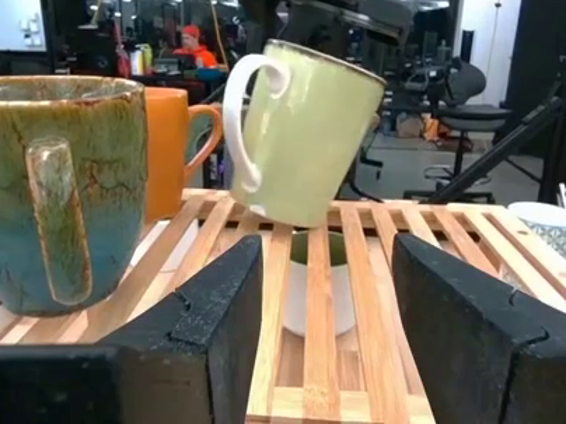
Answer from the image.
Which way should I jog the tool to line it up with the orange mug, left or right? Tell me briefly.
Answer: Should be left.
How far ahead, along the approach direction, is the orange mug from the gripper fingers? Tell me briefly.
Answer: It's 0.243 m.
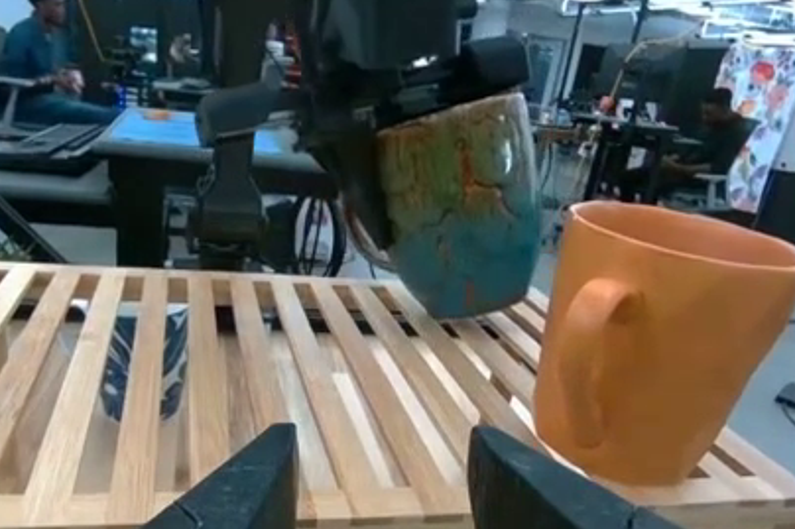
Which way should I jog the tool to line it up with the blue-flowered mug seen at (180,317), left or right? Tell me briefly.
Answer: Should be left.
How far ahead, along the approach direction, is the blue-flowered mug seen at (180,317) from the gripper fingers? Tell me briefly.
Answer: It's 0.272 m.
